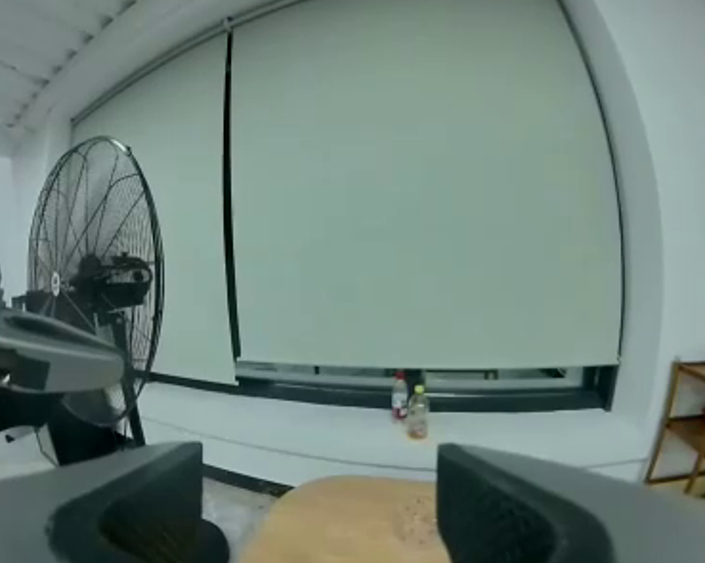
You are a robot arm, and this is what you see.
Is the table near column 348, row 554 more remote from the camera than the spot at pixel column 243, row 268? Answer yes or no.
No
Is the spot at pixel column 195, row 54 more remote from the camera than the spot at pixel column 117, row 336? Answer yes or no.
Yes
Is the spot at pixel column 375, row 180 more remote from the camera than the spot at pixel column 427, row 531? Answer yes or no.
Yes
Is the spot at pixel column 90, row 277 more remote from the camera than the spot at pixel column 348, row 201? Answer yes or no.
No
